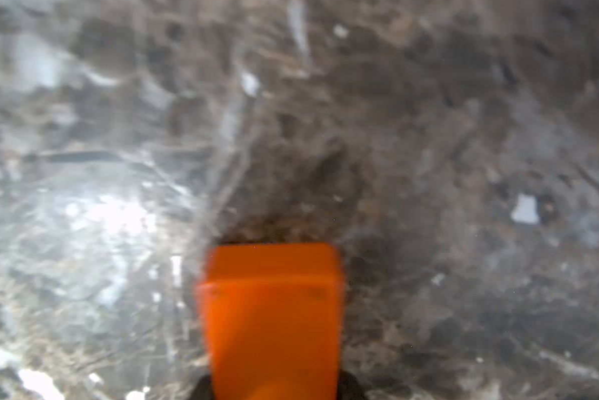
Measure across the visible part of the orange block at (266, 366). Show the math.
Physical size ≈ 2.9 cm
Endpoints: (210, 366), (338, 366)
Apparent size = 338 - 210 = 128 px
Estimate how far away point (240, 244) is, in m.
0.08
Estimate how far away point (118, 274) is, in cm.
8.5
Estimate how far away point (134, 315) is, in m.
0.09
